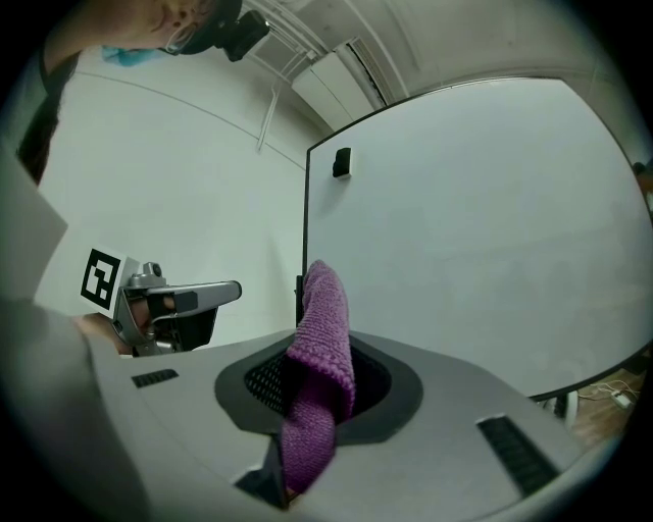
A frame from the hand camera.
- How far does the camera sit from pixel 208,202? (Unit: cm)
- 64.3cm
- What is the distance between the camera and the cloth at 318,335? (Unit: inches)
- 2.5in
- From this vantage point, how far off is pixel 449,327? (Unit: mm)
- 237mm
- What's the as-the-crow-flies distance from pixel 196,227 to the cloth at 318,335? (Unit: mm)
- 814mm
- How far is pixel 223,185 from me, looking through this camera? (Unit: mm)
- 713mm
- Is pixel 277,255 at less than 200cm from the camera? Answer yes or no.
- yes
